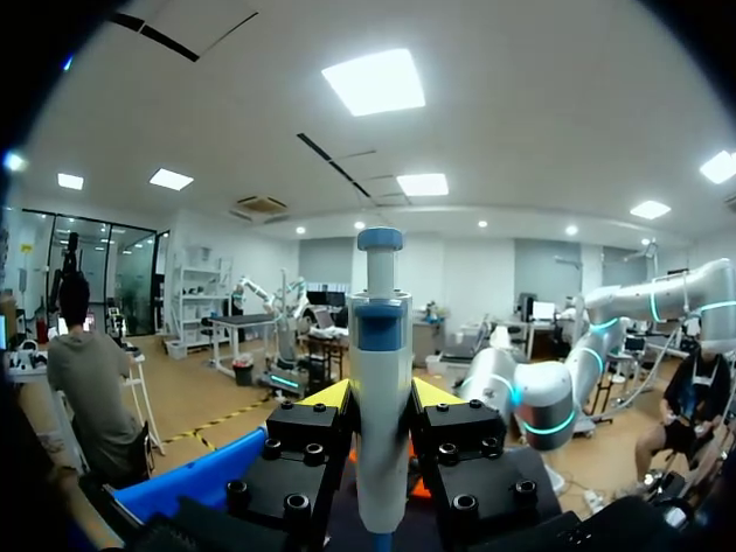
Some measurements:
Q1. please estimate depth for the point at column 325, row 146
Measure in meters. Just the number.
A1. 2.24

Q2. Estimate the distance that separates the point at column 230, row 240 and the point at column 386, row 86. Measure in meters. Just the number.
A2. 4.47

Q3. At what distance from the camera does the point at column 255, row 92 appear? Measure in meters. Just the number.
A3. 1.35

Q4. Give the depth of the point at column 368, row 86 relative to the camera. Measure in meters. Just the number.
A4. 1.32

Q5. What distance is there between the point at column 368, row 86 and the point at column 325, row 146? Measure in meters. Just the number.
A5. 1.01

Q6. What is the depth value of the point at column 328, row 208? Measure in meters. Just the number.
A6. 4.21

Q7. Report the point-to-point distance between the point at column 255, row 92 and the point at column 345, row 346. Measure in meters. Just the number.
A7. 2.33

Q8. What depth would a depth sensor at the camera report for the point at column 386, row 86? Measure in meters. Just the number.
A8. 1.31

